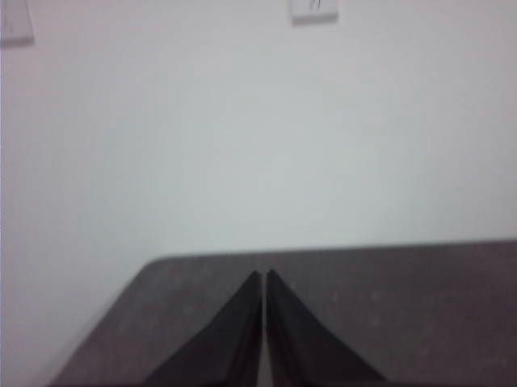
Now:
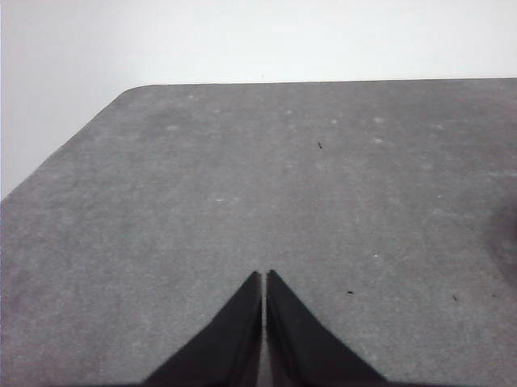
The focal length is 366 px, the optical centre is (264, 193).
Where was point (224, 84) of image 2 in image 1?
[232, 257]
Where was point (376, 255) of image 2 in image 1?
out of view
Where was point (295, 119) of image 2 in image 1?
hidden
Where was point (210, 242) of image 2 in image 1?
out of view
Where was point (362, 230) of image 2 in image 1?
out of view
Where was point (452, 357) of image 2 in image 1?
out of view
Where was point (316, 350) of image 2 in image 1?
on the gripper
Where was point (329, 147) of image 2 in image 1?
hidden
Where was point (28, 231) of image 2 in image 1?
out of view
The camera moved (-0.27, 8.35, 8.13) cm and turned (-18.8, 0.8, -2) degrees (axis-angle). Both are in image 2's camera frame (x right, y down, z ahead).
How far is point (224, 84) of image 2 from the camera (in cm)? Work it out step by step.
Same point in image 1: (232, 257)
Lens distortion: small
With the camera's turn undone = (232, 257) rotated by (18.8, -0.8, 2) degrees = (227, 135)
Shift in y = 135 - 84 = 51 px
Pixels from centre = 135 - 193 = -58 px
Depth = (focal length × move down - pixels from centre × move ahead) / shift = (366 × 8.35 - (-58) × 8.13) / 51 = (3056.1 - (-471.54)) / 51 = 3527.64 / 51 = 69.2 cm
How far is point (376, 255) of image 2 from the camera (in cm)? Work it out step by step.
Same point in image 1: out of view, so can't triangulate
Depth by eye ≈ 29.8 cm
